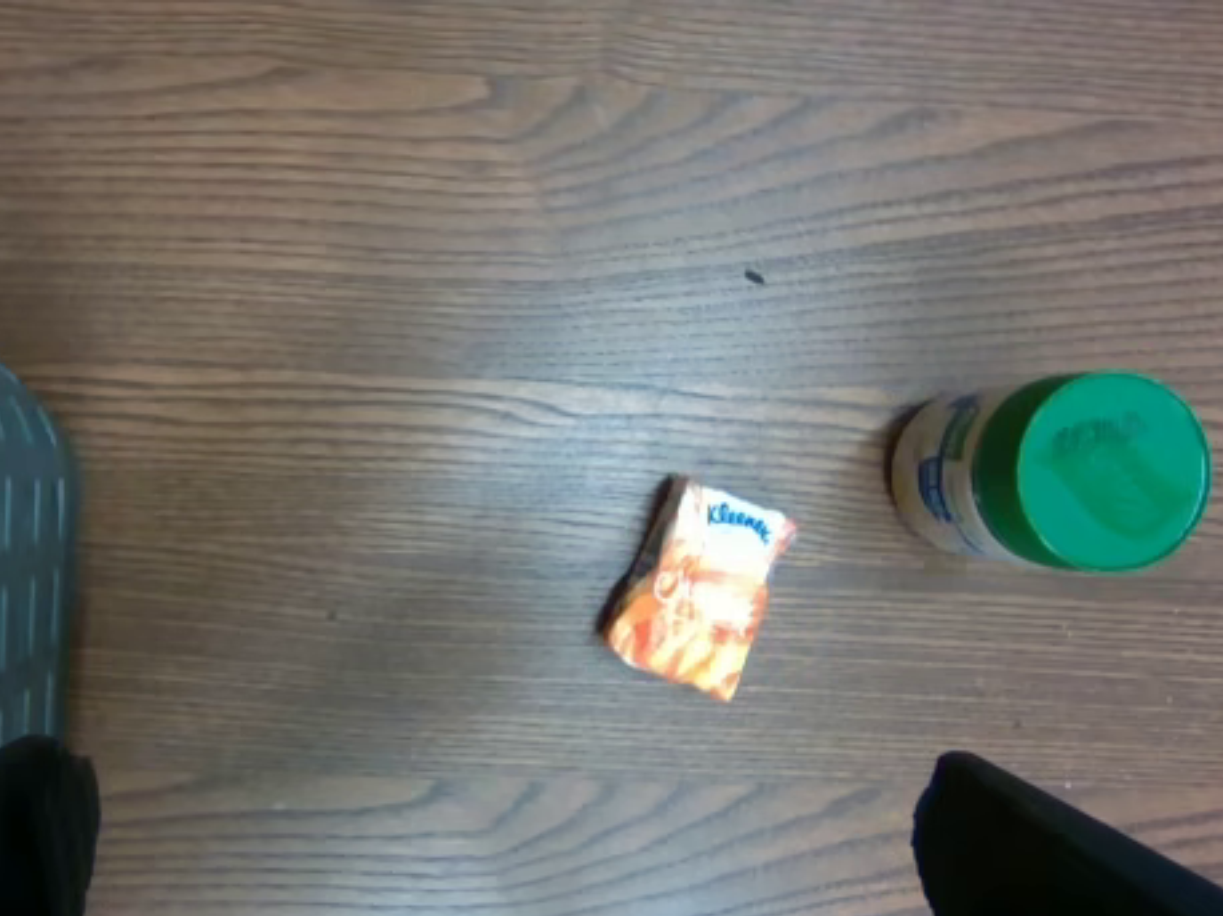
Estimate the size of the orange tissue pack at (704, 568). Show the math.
Physical span ≈ 7.3 cm
Edges: (663, 678), (731, 498)
Apparent span = sqrt((731 - 663)^2 + (678 - 498)^2) = 192 px
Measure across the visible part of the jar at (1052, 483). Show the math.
Physical span ≈ 6.1 cm
Edges: (1052, 377), (1052, 567)
Apparent span = 567 - 377 = 190 px
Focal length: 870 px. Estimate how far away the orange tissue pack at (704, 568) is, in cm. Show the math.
Distance = focal length * physical span / apparent span = 870 * 7.3 / 192 = 33.1 cm
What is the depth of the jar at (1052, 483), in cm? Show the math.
Distance = focal length * physical span / apparent span = 870 * 6.1 / 190 = 27.9 cm
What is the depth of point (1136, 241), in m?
0.363
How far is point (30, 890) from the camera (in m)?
0.088
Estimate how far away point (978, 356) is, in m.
0.360
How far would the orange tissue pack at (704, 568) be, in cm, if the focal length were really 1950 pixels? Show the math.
Distance = focal length * physical span / apparent span = 1950 * 7.3 / 192 = 74.1 cm
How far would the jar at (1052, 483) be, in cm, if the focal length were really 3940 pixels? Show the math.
Distance = focal length * physical span / apparent span = 3940 * 6.1 / 190 = 126.5 cm
